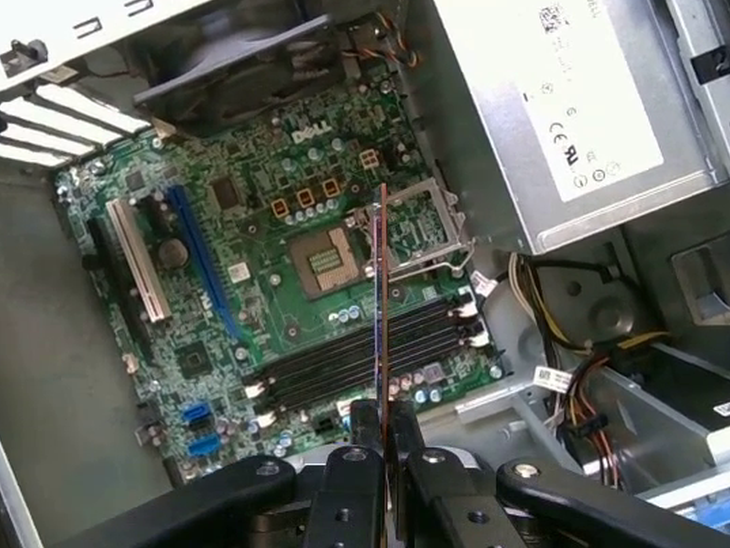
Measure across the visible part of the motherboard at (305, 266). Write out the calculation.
Actual size ≈ 24.9 cm
Edge pixels: (113, 330), (459, 215)
Apparent size = √((459 - 113)² + (330 - 215)²) = 365 px
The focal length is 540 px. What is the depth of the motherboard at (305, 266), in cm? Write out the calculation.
Depth = focal length · actual size / apparent size = 540 · 24.9 / 365 = 36.8 cm
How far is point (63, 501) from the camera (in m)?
0.276
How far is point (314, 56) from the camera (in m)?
0.261
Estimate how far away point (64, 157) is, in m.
0.363
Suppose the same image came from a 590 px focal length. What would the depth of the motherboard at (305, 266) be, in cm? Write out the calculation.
Depth = focal length · actual size / apparent size = 590 · 24.9 / 365 = 40.2 cm
